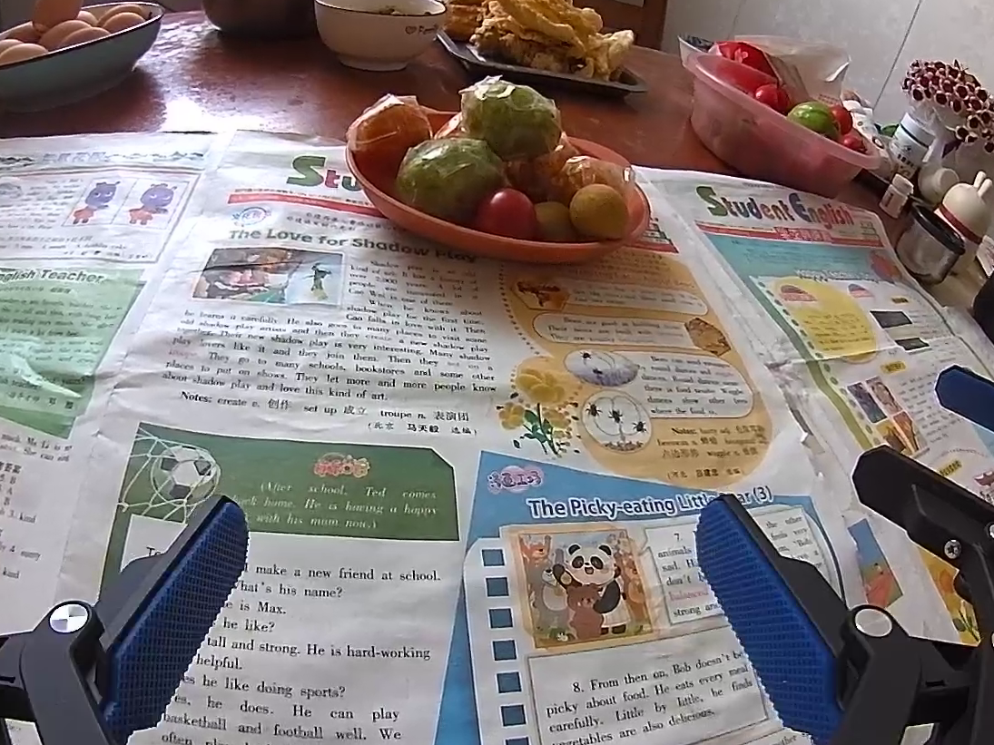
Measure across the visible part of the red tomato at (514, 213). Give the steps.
Actual size ~ 2.5 cm
Edge pixels: (480, 206), (536, 219)
Size in the image = sqrt((536 - 480)**2 + (219 - 206)**2) = 57 px
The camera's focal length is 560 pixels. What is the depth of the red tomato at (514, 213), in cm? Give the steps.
Depth = focal length * actual size / size in the image = 560 * 2.5 / 57 = 24.6 cm
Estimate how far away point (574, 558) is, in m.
0.162
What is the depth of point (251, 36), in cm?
45.8
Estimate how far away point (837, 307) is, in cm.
31.0
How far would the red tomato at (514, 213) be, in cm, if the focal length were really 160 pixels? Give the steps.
Depth = focal length * actual size / size in the image = 160 * 2.5 / 57 = 7.0 cm
